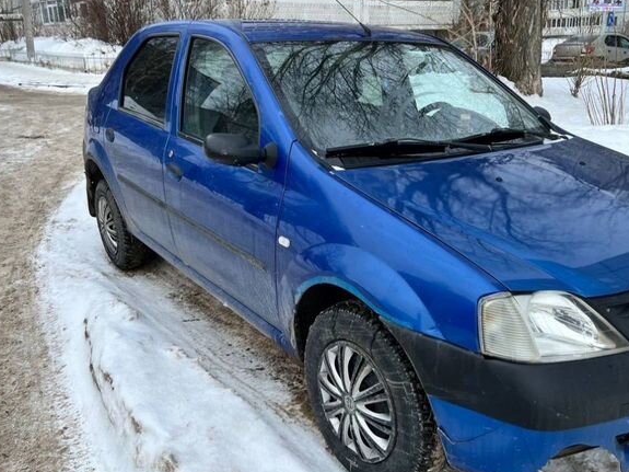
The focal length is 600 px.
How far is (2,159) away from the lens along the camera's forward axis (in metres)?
8.81

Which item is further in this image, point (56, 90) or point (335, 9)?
point (335, 9)

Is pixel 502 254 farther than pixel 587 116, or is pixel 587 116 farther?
pixel 587 116

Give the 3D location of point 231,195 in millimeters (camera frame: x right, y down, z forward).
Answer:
(-404, -199, 2950)

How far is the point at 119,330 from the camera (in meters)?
3.57

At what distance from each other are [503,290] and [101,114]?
3.65 metres

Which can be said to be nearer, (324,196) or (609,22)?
(324,196)

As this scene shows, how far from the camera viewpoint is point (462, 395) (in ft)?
6.51

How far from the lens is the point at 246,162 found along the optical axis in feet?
8.97

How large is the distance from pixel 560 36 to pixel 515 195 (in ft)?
170

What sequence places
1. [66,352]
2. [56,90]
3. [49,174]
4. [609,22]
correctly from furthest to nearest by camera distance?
[56,90], [609,22], [49,174], [66,352]

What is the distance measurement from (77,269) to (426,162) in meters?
3.16

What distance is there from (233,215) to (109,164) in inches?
75.0

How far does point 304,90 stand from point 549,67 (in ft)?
65.0

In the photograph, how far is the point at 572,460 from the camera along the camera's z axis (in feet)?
8.27

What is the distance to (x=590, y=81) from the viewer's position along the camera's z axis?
11910 mm

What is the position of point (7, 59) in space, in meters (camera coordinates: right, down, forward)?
(-15.92, -9.16, 31.70)

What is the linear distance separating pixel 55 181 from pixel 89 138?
3.18 m

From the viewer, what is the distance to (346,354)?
239 centimetres

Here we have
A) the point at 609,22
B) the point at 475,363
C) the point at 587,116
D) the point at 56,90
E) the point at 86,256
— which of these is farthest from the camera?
the point at 56,90

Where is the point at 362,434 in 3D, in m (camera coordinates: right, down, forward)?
(0.19, 0.78, 2.38)

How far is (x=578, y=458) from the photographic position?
99.8 inches

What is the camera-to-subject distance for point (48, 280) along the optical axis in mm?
4602
